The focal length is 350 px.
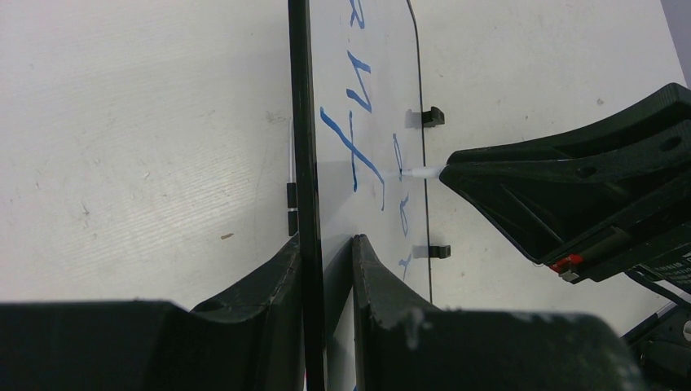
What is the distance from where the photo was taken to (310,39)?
0.382 feet

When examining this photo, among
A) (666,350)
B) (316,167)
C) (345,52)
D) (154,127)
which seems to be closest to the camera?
(316,167)

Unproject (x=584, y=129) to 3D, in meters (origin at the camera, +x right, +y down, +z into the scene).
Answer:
(0.137, -0.040, 0.198)

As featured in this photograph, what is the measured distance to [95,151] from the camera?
320 millimetres

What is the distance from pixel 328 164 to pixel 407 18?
0.917ft

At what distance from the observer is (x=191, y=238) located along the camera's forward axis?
0.340 meters

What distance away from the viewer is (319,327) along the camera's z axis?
11.0cm

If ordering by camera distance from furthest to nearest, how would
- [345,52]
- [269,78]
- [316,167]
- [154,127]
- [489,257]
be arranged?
[489,257], [269,78], [154,127], [345,52], [316,167]

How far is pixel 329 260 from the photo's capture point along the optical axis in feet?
0.395

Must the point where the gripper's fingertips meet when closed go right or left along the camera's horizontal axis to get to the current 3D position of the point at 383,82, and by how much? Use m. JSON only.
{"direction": "right", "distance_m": 0.030}

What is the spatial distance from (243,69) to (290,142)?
87 millimetres

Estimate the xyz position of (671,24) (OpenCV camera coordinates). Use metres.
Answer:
(0.503, -0.269, 0.535)

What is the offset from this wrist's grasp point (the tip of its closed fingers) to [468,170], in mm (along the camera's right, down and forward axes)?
(81, -35, 65)

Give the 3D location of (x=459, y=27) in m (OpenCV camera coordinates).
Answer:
(0.142, -0.212, 0.430)

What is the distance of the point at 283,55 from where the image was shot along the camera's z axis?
0.370 metres

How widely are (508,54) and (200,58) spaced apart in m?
0.372

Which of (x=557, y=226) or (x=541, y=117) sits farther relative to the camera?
(x=541, y=117)

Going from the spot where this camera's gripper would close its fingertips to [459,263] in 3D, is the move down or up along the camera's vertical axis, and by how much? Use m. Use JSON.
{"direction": "down", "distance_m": 0.059}

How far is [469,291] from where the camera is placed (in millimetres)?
425

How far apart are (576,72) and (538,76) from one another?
0.223ft

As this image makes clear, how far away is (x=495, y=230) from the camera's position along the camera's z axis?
0.437 m

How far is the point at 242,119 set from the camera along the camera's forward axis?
0.357 m

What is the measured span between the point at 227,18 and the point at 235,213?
199mm

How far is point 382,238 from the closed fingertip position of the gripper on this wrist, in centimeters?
5.6

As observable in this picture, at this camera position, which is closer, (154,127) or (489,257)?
(154,127)

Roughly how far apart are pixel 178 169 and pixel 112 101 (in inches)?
3.37
